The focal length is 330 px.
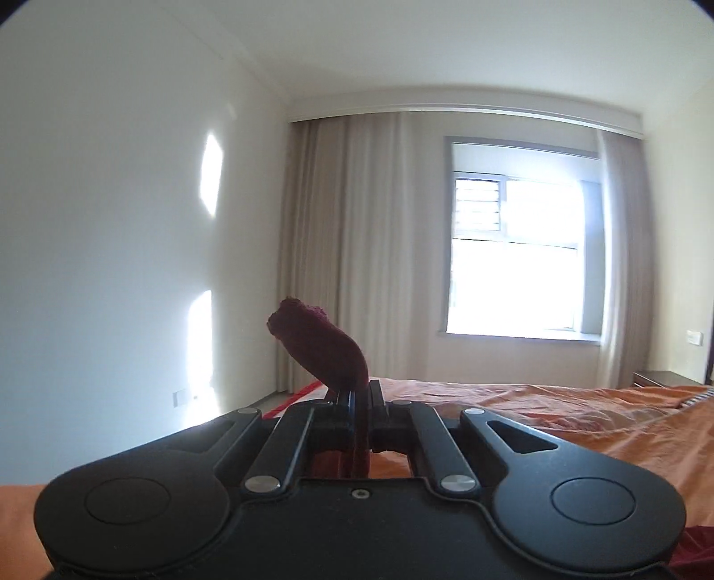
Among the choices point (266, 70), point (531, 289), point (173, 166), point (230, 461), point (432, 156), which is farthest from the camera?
point (531, 289)

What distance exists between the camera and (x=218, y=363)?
2.074 meters

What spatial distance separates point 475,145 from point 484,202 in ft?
2.372

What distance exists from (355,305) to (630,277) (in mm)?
2343

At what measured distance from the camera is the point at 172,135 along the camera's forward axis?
4.694 ft

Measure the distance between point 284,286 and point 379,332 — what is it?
2.972 feet

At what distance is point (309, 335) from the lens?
0.125m

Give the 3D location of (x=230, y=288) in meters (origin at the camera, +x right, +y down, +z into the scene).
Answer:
(-0.895, -0.134, 2.172)

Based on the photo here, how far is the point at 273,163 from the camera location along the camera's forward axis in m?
2.542

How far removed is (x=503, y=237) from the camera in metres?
3.138

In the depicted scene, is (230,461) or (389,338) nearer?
(230,461)

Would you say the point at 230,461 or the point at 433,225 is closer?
the point at 230,461

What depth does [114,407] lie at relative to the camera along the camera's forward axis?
48.20 inches

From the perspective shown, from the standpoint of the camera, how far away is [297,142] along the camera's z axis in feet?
9.097

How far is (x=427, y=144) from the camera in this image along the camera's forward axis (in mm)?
2616

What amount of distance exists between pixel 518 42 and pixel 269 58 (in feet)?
5.931

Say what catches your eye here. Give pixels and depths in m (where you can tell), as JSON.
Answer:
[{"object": "orange bedsheet", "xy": [581, 423], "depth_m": 0.652}, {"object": "white wall", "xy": [111, 224], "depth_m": 1.174}, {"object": "bright window", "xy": [517, 258]}]

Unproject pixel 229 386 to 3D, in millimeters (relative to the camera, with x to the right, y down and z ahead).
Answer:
(-931, 551, 2196)
